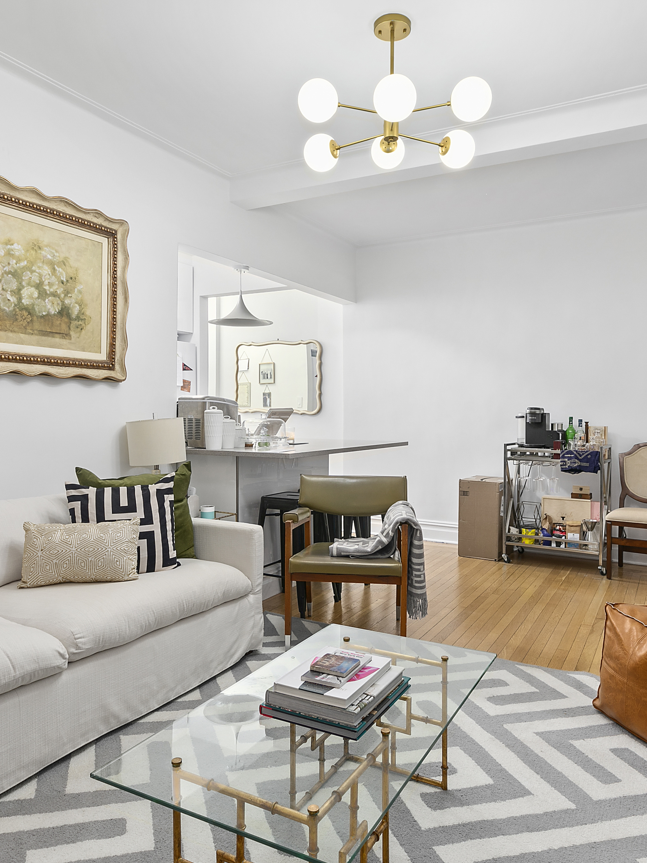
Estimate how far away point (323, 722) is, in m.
1.654
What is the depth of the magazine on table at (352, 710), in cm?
168.0
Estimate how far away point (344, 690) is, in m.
1.728
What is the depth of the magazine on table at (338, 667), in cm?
180.0
